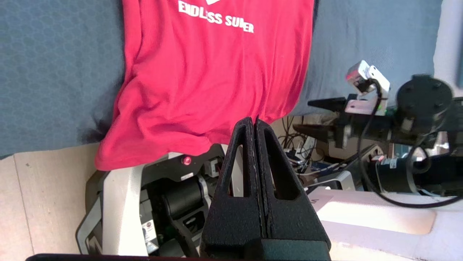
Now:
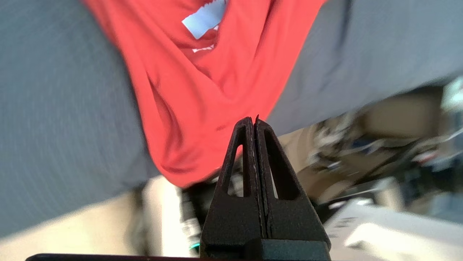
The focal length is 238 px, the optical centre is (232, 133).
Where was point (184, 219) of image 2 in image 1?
[143, 218]
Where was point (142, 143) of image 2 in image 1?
[121, 71]
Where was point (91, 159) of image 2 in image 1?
[64, 70]
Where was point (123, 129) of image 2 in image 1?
[105, 48]
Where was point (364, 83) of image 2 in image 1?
[330, 82]
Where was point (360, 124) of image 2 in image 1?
[322, 149]
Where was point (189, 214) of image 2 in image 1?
[149, 214]
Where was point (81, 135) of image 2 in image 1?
[59, 38]
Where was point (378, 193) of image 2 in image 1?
[341, 183]
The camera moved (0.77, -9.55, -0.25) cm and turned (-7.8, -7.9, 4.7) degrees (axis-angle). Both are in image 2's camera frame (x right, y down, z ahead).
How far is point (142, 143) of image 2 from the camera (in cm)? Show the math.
Match in image 1: (121, 71)
Lens distortion: small
Without the rotation = (121, 71) rotated by (7.8, 7.9, -4.7) degrees = (149, 47)
Parallax in y = 47 - 143 = -96 px
Pixels from centre = 47 - 133 = -86 px
Depth = (focal length * move down - pixels from centre * move ahead) / parallax = (238 * (-9.55) - (-86) * (-0.25)) / (-96) = (-2272.9 - 21.5) / (-96) = -2294.4 / (-96) = 23.9 cm
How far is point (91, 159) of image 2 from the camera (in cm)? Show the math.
Match in image 1: (64, 70)
Lens distortion: small
Without the rotation = (64, 70) rotated by (7.8, 7.9, -4.7) degrees = (98, 53)
Parallax in y = 53 - 159 = -106 px
Pixels from centre = 53 - 133 = -80 px
Depth = (focal length * move down - pixels from centre * move ahead) / parallax = (238 * (-9.55) - (-80) * (-0.25)) / (-106) = (-2272.9 - 20) / (-106) = -2292.9 / (-106) = 21.6 cm
